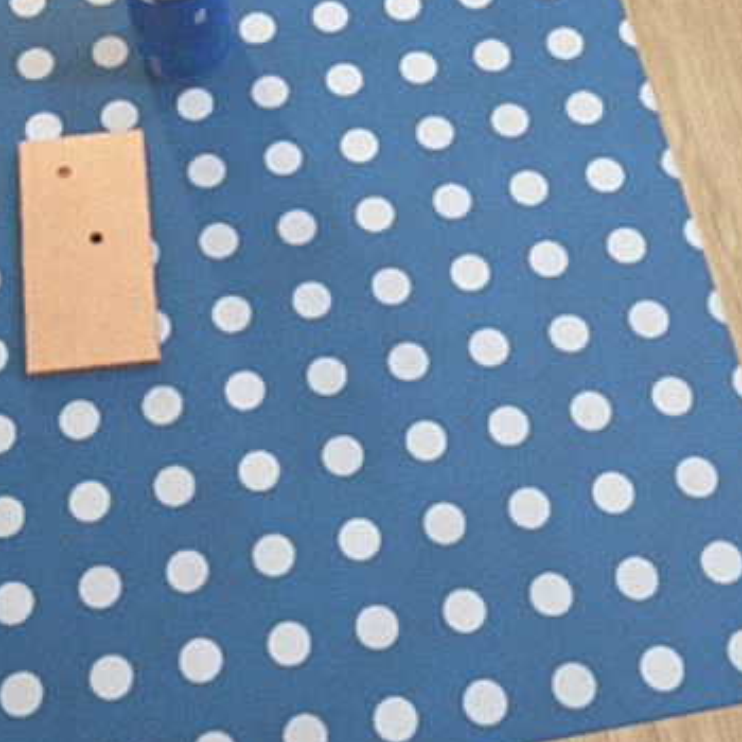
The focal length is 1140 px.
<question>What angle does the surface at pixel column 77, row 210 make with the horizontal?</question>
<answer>About 0 deg.</answer>
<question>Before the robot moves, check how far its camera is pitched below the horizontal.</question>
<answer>About 72 deg.</answer>
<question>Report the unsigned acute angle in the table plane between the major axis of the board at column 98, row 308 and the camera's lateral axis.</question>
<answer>About 83 deg.</answer>
